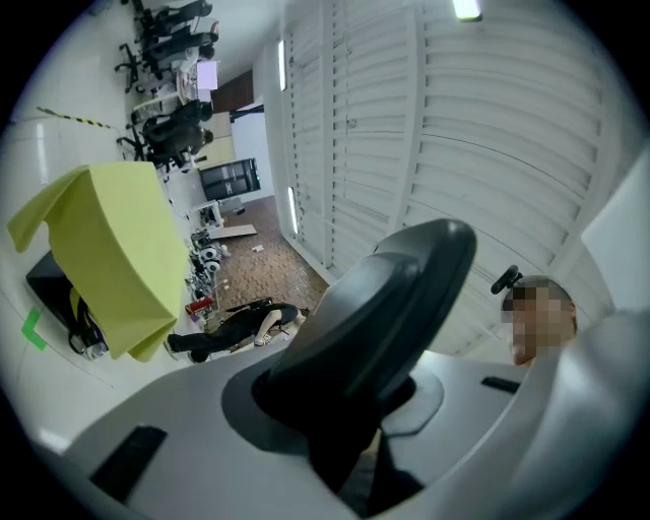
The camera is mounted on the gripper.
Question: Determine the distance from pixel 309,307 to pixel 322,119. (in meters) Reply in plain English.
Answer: The distance of pixel 309,307 from pixel 322,119 is about 3.22 meters.

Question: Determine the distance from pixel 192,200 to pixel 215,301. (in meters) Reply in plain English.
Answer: The distance of pixel 192,200 from pixel 215,301 is about 3.38 meters.

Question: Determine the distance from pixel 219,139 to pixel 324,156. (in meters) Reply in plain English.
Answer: The distance of pixel 219,139 from pixel 324,156 is about 4.55 meters.

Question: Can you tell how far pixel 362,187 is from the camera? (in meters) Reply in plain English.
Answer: The estimated depth of pixel 362,187 from the camera is 2.10 meters.

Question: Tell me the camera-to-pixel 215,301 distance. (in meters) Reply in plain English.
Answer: From where the picture was taken, pixel 215,301 is about 2.86 meters away.

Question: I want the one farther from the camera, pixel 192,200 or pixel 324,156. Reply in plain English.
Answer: Between pixel 192,200 and pixel 324,156, the greater distance from the camera belongs to pixel 192,200.

